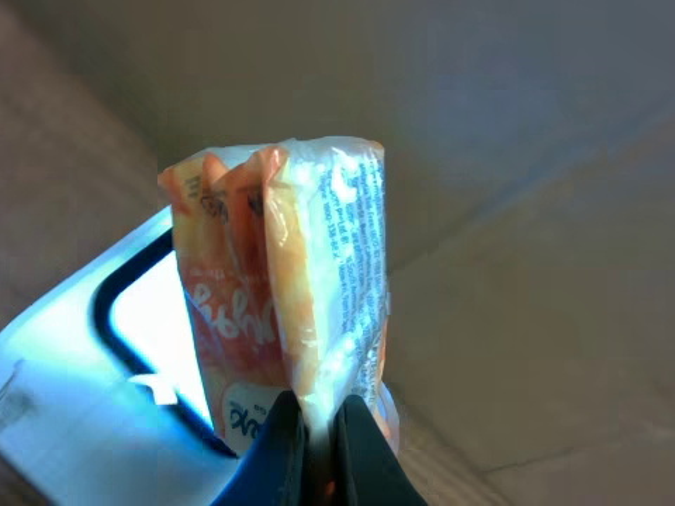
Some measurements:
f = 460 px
**Question:** At what distance from the camera does point column 153, row 197 appear, in cm?
**Answer:** 24.7cm

**Question:** The orange packet at column 288, row 267 is how far from the camera, in cm?
**Answer:** 7.6cm

**Question:** Tell me how far it is between point column 96, row 467 and the white scanner at column 55, row 408. (Unit: cm)
**Answer:** 2.4cm

**Question:** Find the real distance, not the image one, between point column 96, row 456 and the orange packet at column 288, row 267. (Unit: cm)
**Answer:** 10.9cm

